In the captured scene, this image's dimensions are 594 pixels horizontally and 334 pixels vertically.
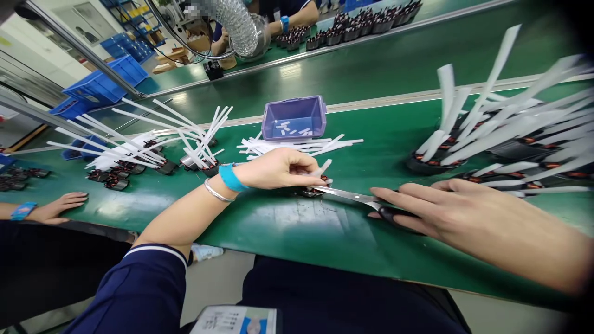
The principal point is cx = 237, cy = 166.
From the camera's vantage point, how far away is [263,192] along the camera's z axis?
299 mm

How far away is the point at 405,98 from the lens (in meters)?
0.315

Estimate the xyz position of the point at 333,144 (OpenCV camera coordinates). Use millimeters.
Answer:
(194, -60, 295)

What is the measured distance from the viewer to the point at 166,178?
0.404m

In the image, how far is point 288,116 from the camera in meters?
0.378

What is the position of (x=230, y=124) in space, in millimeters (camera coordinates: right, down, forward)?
(-22, -167, 436)

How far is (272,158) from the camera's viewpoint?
7.26 inches

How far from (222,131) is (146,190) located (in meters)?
0.306

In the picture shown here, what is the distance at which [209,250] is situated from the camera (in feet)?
2.893

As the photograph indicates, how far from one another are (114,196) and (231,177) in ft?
1.438

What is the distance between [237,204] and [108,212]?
36.3 centimetres

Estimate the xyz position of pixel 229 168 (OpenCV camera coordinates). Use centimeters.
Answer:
(-1.2, 0.4, 20.5)

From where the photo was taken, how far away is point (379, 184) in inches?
9.41

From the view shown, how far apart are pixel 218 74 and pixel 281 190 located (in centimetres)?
74.9

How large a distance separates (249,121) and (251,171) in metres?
0.320

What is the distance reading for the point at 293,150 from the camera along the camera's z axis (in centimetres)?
18.5

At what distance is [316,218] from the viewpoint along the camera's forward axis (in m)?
0.236

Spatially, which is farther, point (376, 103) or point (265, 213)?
point (376, 103)

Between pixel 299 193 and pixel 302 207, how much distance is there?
0.032 metres
